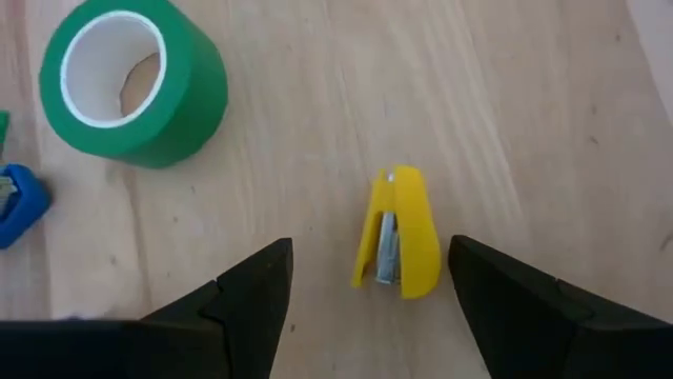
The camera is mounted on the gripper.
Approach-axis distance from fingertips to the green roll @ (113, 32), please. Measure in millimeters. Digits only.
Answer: 42
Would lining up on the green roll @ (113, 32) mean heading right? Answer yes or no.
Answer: no
